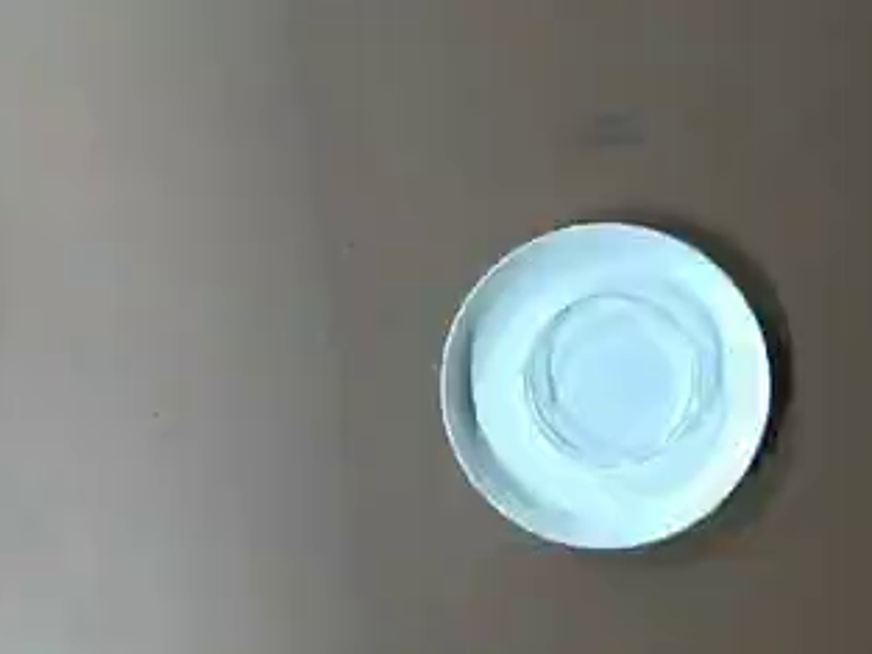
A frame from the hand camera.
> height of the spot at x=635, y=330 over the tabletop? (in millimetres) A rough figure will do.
0 mm
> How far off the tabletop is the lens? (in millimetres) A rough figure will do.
628 mm
